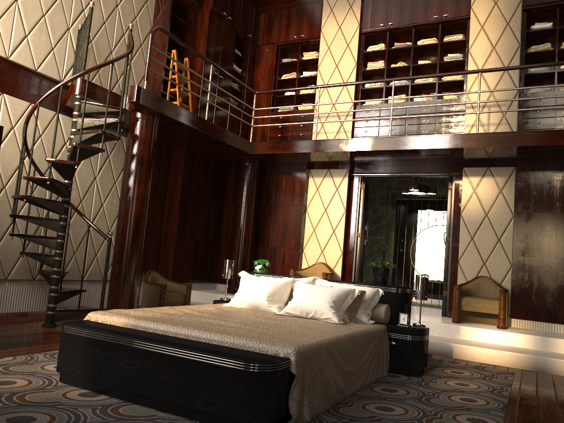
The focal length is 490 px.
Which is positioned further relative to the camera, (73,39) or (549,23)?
(549,23)

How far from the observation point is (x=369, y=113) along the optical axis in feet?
22.3

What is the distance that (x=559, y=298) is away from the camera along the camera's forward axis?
534 cm

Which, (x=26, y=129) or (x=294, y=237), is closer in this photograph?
(x=26, y=129)

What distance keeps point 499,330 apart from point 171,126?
418cm

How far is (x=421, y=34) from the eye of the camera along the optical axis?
6902mm

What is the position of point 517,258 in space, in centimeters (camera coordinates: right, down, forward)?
(269, 54, 558)

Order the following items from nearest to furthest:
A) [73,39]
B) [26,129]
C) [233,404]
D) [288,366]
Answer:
[233,404] < [288,366] < [26,129] < [73,39]

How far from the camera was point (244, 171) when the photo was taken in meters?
6.99

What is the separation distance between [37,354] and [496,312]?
14.6ft

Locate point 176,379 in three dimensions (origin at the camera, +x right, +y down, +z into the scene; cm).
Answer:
(-51, 80, 234)

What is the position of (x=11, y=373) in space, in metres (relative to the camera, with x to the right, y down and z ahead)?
(-1.57, 0.94, 2.84)

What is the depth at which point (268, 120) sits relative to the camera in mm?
7543

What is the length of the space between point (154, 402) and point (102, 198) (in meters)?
3.80

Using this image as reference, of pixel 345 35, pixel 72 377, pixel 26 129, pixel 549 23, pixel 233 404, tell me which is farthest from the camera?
pixel 345 35

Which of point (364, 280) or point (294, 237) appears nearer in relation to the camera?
point (294, 237)

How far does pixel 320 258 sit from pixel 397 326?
303cm

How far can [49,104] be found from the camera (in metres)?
5.19

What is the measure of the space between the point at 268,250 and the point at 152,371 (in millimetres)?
4690

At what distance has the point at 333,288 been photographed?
11.9ft

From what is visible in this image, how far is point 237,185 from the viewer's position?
7481mm

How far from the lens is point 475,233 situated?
5921 millimetres

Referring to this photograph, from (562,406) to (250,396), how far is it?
2300 mm
